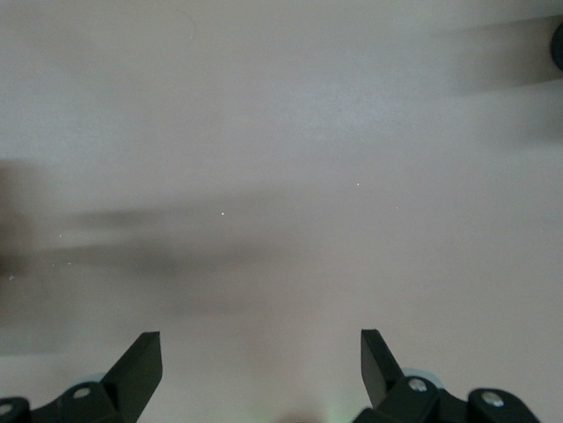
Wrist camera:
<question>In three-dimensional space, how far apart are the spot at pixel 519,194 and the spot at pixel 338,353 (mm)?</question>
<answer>Approx. 439 mm.</answer>
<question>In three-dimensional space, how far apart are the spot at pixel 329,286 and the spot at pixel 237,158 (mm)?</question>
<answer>Approx. 289 mm.</answer>
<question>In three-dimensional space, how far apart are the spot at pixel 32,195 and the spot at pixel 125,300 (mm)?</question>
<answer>Approx. 258 mm.</answer>
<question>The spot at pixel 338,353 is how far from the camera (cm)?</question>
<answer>Approx. 66.4 cm.</answer>
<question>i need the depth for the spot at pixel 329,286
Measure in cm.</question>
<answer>Approx. 63.6 cm.</answer>
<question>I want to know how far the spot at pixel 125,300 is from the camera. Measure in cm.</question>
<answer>Approx. 65.8 cm.</answer>
